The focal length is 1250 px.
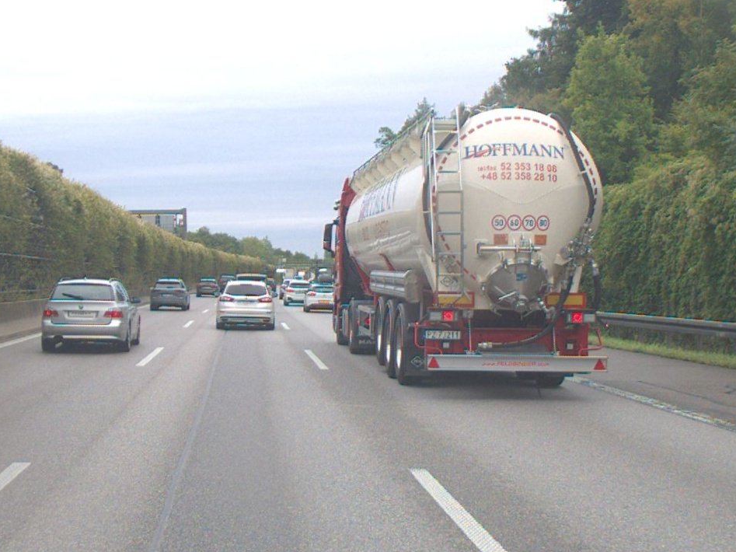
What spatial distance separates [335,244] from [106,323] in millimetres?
8457

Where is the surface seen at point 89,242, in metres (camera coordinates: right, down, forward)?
(-11.01, -1.24, 49.05)

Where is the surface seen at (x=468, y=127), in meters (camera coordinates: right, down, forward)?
(1.25, -1.79, 15.94)

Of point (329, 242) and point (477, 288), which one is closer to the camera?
point (477, 288)

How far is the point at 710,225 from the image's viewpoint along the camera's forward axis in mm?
30874

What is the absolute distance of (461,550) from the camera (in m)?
7.38

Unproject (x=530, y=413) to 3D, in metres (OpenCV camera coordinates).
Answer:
(2.00, 1.62, 15.75)

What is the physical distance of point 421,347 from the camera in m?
17.7

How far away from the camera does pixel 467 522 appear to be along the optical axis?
26.4 ft

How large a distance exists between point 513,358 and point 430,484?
6.51 metres

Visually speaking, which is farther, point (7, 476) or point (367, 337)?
point (367, 337)

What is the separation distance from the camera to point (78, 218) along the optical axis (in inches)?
1824

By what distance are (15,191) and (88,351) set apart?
10989mm

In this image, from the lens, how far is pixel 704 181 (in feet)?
105

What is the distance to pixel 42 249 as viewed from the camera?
127ft

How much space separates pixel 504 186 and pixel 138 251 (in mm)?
62298

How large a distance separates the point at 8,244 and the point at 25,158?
5025 millimetres

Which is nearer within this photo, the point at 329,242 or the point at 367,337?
the point at 367,337

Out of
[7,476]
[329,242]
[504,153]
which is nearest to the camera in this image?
[7,476]

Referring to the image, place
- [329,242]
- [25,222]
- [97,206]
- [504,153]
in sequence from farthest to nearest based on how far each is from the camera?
[97,206] > [25,222] > [329,242] > [504,153]

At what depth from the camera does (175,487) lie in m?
9.15

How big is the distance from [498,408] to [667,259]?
67.3ft

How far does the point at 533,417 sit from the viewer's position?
1425cm
